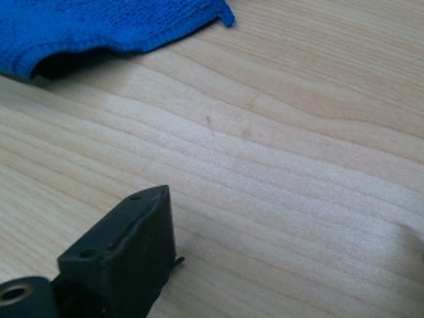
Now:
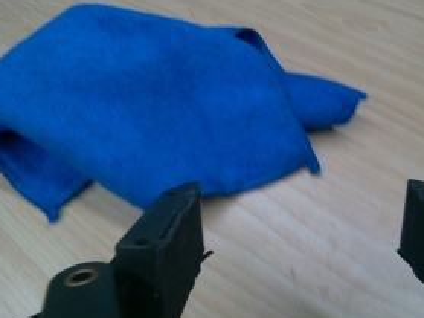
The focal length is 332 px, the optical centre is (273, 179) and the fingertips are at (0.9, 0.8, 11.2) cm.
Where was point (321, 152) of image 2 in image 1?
[235, 5]
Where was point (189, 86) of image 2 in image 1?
out of view
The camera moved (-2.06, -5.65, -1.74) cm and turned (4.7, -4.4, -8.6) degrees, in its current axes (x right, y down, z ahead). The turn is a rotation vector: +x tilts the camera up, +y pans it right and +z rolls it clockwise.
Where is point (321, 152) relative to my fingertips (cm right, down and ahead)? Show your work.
Same point in image 1: (235, 5)
Lens distortion: small
Without the rotation = (235, 5) rotated by (-4.7, 4.4, 8.6) degrees = (285, 37)
Disparity in y = 37 - 152 = -115 px
Pixels from centre = 37 - 179 = -142 px
Depth = (focal length · move down - pixels from centre · move ahead) / disparity = (332 · (-5.65) - (-142) · (-1.74)) / (-115) = (-1875.8 - 247.08) / (-115) = -2122.88 / (-115) = 18.5 cm
Right of the camera = (x - centre x) · depth / focal length = (321 - 273) · 18.5 / 332 = 2.7 cm
Down from the camera = (y - centre y) · depth / focal length = (152 - 179) · 18.5 / 332 = -1.5 cm
From the fingertips = (right, down, depth) - fingertips = (2.7, -1.5, 18.5) - (0.9, 0.8, 11.2) = (1.8, -2.3, 7.3) cm
If I closed now, would that point be between the fingertips? no
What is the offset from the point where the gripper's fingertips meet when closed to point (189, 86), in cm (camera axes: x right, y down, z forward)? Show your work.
Same point in image 1: out of view, so can't triangulate
Depth by eye ≈ 17.5 cm
Right of the camera = (x - centre x) · depth / focal length = (189 - 273) · 17.5 / 332 = -4.4 cm
Down from the camera = (y - centre y) · depth / focal length = (86 - 179) · 17.5 / 332 = -4.9 cm
From the fingertips = (right, down, depth) - fingertips = (-4.4, -4.9, 17.5) - (0.9, 0.8, 11.2) = (-5.3, -5.7, 6.3) cm
If I closed now, would that point be between the fingertips? no
